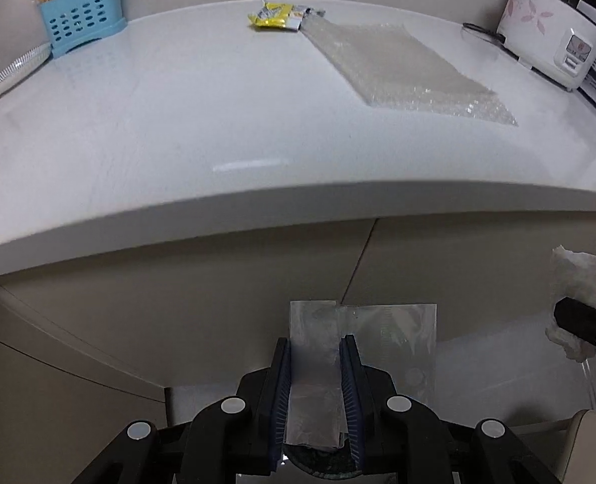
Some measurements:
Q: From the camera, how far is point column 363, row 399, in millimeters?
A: I'd estimate 77 mm.
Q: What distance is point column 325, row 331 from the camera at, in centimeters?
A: Depth: 12.3 cm.
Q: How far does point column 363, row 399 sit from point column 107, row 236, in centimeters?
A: It comes to 18.5 cm.
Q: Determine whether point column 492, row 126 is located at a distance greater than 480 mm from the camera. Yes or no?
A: No.
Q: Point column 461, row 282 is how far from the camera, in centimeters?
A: 41.3 cm or so.
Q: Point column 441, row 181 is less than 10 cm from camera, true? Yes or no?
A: No.
